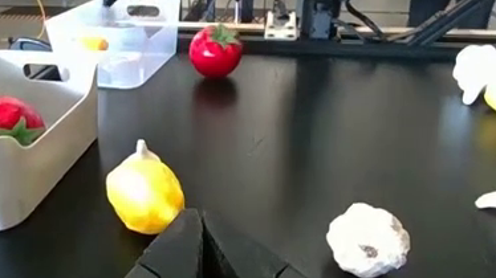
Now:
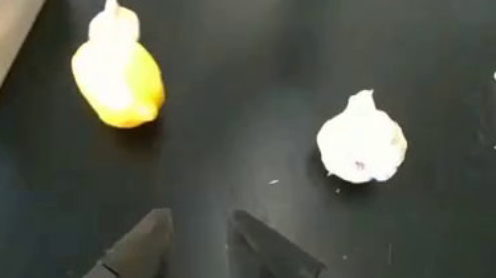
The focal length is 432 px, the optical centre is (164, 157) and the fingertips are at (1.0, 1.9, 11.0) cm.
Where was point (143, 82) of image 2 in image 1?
[166, 187]
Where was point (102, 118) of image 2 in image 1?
[127, 224]
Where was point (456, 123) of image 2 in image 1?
[453, 238]
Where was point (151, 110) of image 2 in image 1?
[172, 212]
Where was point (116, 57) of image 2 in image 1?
[144, 170]
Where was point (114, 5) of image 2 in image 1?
[143, 147]
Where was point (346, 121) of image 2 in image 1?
[350, 217]
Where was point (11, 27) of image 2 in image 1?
[55, 160]
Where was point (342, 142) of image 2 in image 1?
[349, 233]
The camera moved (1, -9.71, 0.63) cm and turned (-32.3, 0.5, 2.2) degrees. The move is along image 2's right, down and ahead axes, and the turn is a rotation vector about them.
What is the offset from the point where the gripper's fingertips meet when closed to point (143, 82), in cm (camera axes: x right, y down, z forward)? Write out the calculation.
Same point in image 1: (166, 187)
Lens distortion: small
Corrected for the turn = (166, 187) rotated by (32.3, -0.5, -2.2) degrees = (158, -76)
Shift in y = -76 - 82 = -158 px
Pixels from centre = -76 - 157 = -233 px
Depth = (focal length * move down - pixels from centre * move ahead) / shift = (432 * (-9.71) - (-233) * 0.63) / (-158) = (-4194.72 - (-146.79)) / (-158) = -4047.93 / (-158) = 25.6 cm
Right of the camera = (x - centre x) * depth / focal length = (143 - 164) * 25.6 / 432 = -1.2 cm
Down from the camera = (y - centre y) * depth / focal length = (82 - 157) * 25.6 / 432 = -4.4 cm
Offset = (right, down, depth) - fingertips = (-1.2, -4.4, 25.6) - (1.0, 1.9, 11.0) = (-2.2, -6.3, 14.6) cm
If I closed now, would that point be between the fingertips? no
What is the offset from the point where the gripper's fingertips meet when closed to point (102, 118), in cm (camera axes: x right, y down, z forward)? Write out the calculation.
Same point in image 1: (127, 224)
Lens distortion: small
Corrected for the turn = (127, 224) rotated by (32.3, -0.5, -2.2) degrees = (118, -29)
Shift in y = -29 - 118 = -147 px
Pixels from centre = -29 - 157 = -186 px
Depth = (focal length * move down - pixels from centre * move ahead) / shift = (432 * (-9.71) - (-186) * 0.63) / (-147) = (-4194.72 - (-117.18)) / (-147) = -4077.54 / (-147) = 27.7 cm
Right of the camera = (x - centre x) * depth / focal length = (102 - 164) * 27.7 / 432 = -4.0 cm
Down from the camera = (y - centre y) * depth / focal length = (118 - 157) * 27.7 / 432 = -2.5 cm
Offset = (right, down, depth) - fingertips = (-4.0, -2.5, 27.7) - (1.0, 1.9, 11.0) = (-5.0, -4.4, 16.7) cm
If I closed now, would that point be between the fingertips? no
